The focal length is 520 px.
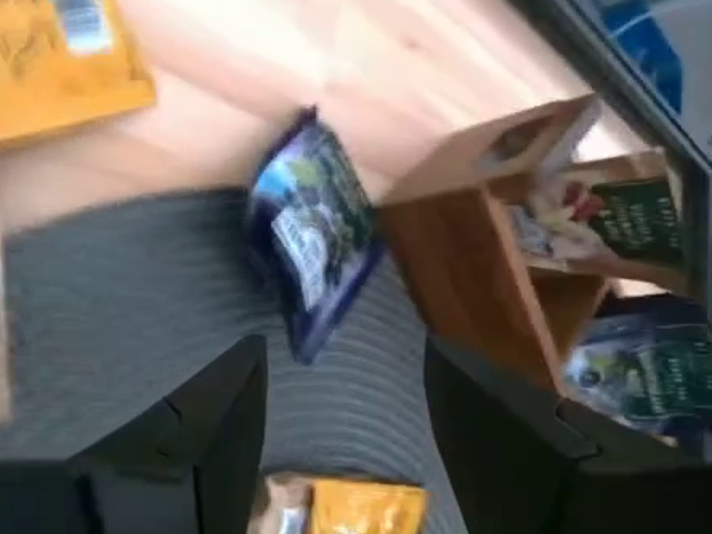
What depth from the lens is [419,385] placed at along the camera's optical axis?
22.5 centimetres

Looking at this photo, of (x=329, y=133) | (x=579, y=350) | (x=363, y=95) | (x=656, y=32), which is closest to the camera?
(x=329, y=133)

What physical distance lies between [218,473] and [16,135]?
0.102m

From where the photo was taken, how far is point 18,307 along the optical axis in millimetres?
121

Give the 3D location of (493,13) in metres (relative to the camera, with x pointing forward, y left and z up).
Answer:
(0.283, -0.072, 0.134)

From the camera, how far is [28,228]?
0.406 ft

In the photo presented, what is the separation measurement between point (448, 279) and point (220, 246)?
9.3cm

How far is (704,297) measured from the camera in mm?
454

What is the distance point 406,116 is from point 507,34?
10.6 cm

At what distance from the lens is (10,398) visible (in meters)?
0.118

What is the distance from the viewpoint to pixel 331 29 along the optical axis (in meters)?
0.202

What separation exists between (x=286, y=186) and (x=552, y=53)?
241 millimetres

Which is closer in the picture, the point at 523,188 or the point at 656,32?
the point at 523,188

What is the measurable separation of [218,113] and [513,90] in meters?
0.189

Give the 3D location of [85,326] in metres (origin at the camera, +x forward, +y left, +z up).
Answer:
(0.132, 0.073, -0.016)

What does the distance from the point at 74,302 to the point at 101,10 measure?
0.079 m

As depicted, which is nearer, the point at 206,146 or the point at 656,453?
the point at 656,453

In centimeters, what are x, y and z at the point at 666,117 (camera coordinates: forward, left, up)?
(40.7, -22.7, 11.0)

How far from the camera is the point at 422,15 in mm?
242

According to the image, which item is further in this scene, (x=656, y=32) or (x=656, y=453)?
(x=656, y=32)

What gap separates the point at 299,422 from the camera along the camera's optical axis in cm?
18.0

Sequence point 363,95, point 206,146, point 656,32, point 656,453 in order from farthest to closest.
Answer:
point 656,32
point 363,95
point 206,146
point 656,453

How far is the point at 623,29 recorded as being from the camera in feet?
7.433
